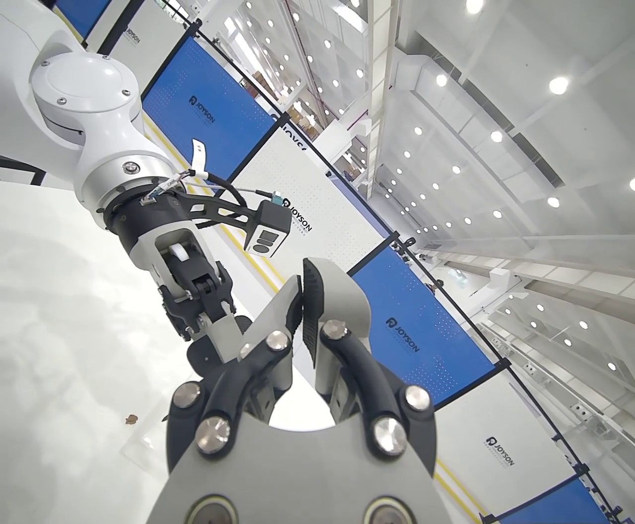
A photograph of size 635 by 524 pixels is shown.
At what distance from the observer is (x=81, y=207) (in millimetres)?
425

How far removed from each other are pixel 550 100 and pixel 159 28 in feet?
11.09

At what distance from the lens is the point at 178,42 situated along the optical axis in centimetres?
148.8

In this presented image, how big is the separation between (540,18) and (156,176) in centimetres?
318.4

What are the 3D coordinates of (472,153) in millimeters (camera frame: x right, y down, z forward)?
(2332, -1402, 3496)

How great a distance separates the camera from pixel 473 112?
3.00m

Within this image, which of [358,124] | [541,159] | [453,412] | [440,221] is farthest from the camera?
[440,221]

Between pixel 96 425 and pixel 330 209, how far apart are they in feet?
4.54

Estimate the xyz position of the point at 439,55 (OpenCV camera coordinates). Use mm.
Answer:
(1576, -2411, 2917)

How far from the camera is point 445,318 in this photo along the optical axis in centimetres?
137.8

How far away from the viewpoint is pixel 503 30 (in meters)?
2.09

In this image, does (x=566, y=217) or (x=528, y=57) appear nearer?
(x=528, y=57)

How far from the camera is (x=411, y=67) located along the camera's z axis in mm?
3182

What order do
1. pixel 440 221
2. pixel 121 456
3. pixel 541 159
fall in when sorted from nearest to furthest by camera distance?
pixel 121 456 < pixel 541 159 < pixel 440 221

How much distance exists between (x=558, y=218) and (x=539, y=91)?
1702mm

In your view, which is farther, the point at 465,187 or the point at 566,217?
the point at 465,187

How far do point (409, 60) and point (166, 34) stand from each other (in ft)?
9.74

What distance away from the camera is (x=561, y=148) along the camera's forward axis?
2378mm

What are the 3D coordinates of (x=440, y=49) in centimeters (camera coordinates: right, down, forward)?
(150.3, -236.8, 276.2)

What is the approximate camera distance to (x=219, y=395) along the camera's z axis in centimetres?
6.2

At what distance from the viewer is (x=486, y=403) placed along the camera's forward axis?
52.29 inches

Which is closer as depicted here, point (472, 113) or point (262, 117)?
point (262, 117)

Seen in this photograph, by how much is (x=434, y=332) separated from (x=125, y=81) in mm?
1606
